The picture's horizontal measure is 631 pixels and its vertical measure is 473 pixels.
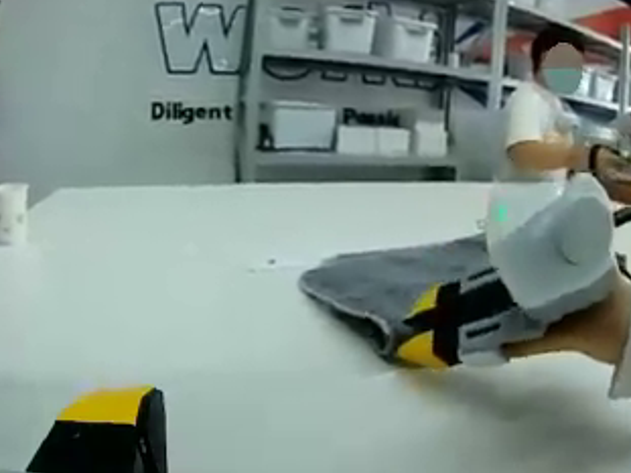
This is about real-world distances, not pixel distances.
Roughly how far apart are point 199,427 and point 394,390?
5.71 inches

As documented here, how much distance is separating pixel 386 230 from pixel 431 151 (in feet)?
6.97

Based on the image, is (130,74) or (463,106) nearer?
(130,74)

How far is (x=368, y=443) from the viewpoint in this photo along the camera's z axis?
25.1 cm

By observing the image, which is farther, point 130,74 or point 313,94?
point 313,94

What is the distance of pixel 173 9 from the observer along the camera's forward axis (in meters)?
2.35

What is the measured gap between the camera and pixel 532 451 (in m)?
0.23

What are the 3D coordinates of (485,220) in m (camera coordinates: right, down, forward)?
(0.344, -0.031, 0.826)

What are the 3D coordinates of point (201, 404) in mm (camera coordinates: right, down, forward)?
(-85, 119, 285)

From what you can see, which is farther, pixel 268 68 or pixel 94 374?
pixel 268 68

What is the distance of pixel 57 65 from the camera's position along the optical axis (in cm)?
217.2

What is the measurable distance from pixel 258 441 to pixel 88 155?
2.66m

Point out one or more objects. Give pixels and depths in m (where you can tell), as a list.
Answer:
- grey quilted towel (378, 275): 0.506 m
- white cup (9, 212)

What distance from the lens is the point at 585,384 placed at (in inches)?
11.21

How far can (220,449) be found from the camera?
243 mm

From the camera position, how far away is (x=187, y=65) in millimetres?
2490

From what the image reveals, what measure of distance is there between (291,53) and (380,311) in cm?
197.1

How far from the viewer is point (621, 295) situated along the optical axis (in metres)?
0.22
